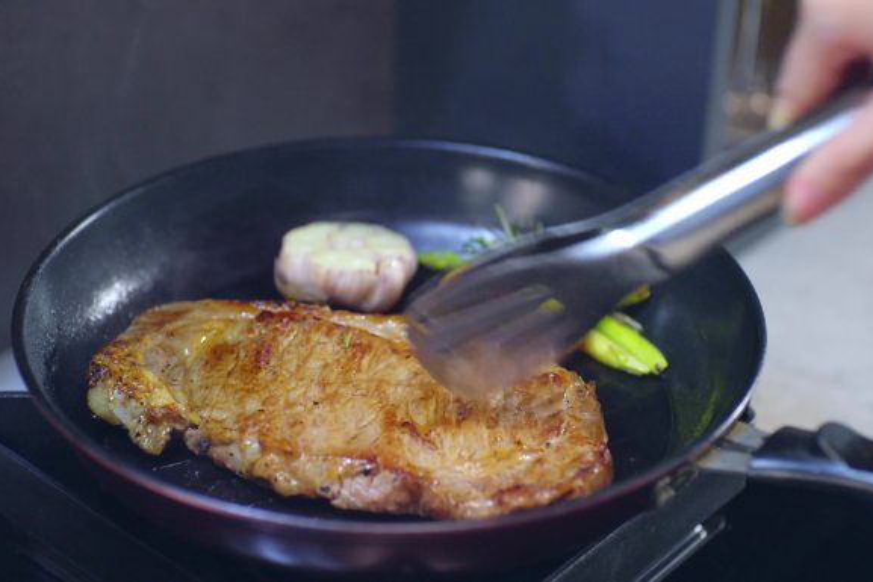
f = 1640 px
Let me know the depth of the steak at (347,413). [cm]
58.8cm

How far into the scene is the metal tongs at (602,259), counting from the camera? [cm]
54.7cm

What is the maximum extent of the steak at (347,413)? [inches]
7.5in

